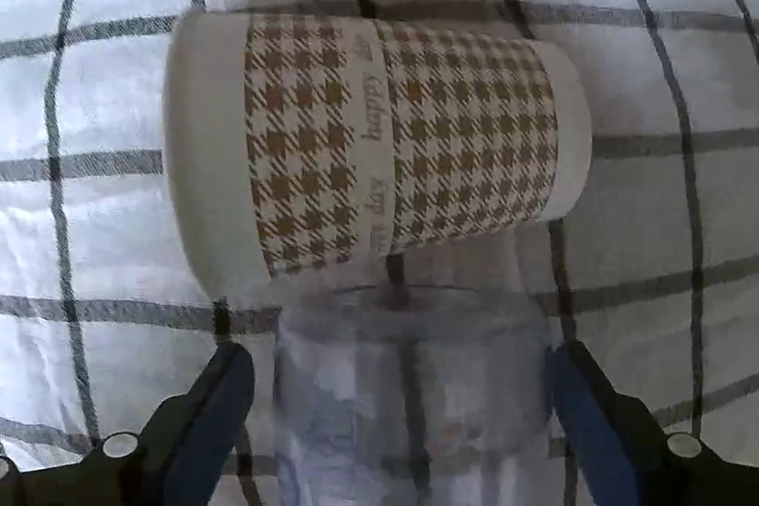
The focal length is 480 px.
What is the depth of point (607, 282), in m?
0.16
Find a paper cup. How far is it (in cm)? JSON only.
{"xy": [315, 141], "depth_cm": 9.0}
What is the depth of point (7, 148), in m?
0.14
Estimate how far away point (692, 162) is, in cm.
16.3
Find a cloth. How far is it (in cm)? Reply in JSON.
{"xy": [14, 300], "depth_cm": 14.2}
